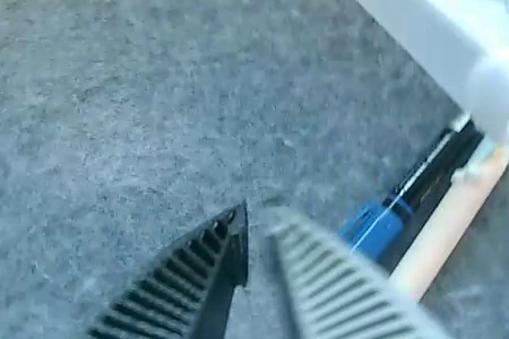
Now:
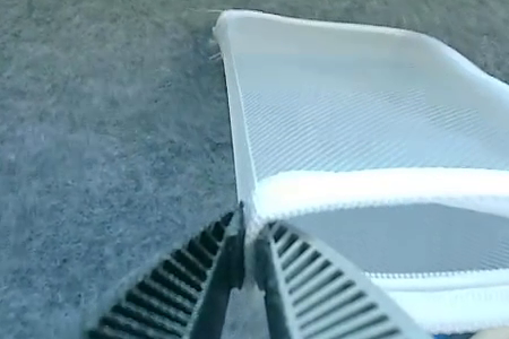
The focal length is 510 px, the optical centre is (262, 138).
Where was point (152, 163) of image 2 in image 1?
[15, 138]
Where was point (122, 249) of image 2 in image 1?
[6, 250]
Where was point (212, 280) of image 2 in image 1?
on the gripper
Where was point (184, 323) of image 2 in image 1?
on the gripper
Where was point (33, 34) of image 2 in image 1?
out of view
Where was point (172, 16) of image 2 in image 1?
out of view
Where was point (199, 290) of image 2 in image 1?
on the gripper
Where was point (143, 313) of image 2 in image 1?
on the gripper
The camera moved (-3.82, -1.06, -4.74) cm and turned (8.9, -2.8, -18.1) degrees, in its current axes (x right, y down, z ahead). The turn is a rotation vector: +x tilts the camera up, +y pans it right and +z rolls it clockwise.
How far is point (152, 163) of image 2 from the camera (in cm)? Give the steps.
Same point in image 1: (15, 138)
Lens distortion: small
Corrected for the turn = (15, 138) rotated by (-8.9, 2.8, 18.1) degrees = (44, 144)
Disparity in x = 44 − 152 = -108 px
Pixels from centre = 44 − 262 = -218 px
Depth = (focal length × move right − pixels from centre × move ahead) ÷ disparity = (510 × (-3.82) − (-218) × (-4.74)) ÷ (-108) = (-1948.2 − 1033.32) ÷ (-108) = -2981.52 ÷ (-108) = 27.6 cm
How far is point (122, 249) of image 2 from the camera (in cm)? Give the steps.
Same point in image 1: (6, 250)
Lens distortion: small
Corrected for the turn = (6, 250) rotated by (-8.9, 2.8, 18.1) degrees = (-6, 247)
Disparity in x = -6 − 122 = -128 px
Pixels from centre = -6 − 262 = -268 px
Depth = (focal length × move right − pixels from centre × move ahead) ÷ disparity = (510 × (-3.82) − (-268) × (-4.74)) ÷ (-128) = (-1948.2 − 1270.32) ÷ (-128) = -3218.52 ÷ (-128) = 25.1 cm
